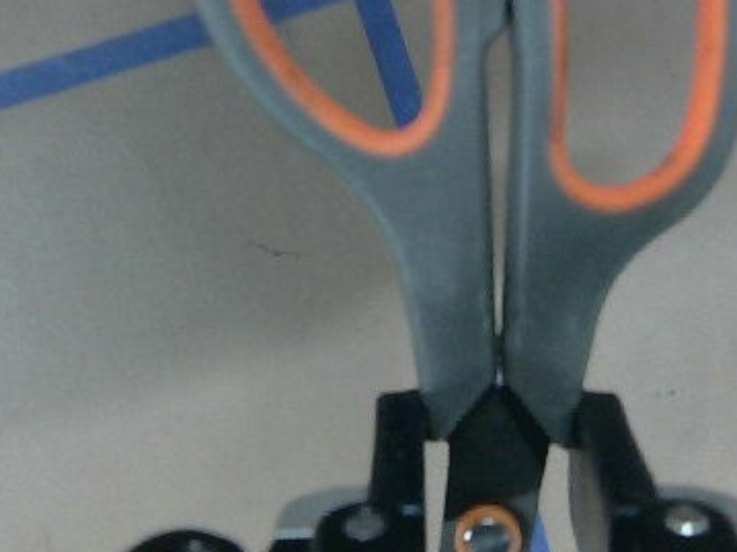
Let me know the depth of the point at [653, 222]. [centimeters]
13.9 centimeters from the camera.
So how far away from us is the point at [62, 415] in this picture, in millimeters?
Roughly 291 millimeters from the viewpoint.
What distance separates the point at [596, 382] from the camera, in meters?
Roughly 0.279 meters.
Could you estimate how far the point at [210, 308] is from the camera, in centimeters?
Maybe 28.3 centimeters.
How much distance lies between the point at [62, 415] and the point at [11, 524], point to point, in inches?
Straight line: 1.5 inches.
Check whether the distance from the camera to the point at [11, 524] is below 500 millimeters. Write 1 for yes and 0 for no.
1
